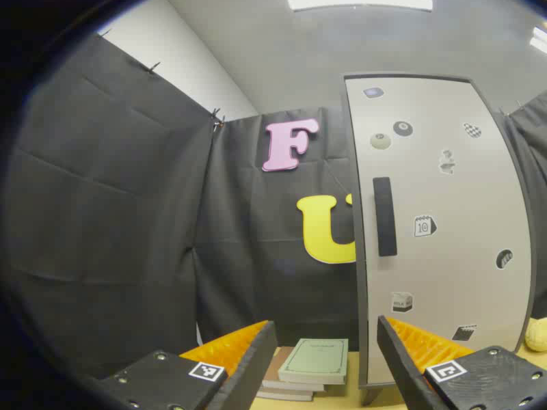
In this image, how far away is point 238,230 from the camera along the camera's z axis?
3.232 ft

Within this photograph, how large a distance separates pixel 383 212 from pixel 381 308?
192mm

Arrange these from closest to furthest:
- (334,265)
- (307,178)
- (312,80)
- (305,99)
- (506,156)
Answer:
(506,156)
(334,265)
(307,178)
(312,80)
(305,99)

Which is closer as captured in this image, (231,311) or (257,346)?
(257,346)

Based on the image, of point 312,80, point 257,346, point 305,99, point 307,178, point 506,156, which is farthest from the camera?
point 305,99

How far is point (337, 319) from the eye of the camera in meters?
0.727

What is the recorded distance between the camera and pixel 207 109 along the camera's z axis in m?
1.279

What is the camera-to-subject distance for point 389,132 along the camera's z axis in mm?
376

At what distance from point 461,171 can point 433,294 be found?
0.273 m

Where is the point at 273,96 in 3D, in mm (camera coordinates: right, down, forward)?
(-77, -1570, 2504)

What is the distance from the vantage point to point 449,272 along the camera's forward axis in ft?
0.864

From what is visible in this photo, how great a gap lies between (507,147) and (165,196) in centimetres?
119.2

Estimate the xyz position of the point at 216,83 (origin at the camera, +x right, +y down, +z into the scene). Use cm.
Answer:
(-66.6, -137.3, 186.0)

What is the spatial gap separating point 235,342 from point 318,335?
32.70 inches

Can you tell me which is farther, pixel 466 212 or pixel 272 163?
pixel 272 163

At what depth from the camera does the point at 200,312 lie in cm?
90.9

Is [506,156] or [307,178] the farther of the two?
[307,178]

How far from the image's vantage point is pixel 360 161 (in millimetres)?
383

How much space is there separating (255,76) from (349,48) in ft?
3.623

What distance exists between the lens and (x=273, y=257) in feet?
2.942

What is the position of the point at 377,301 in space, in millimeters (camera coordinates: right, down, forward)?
(169, 189, 308)

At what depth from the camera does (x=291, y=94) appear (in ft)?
7.994

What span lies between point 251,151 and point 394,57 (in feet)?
6.302
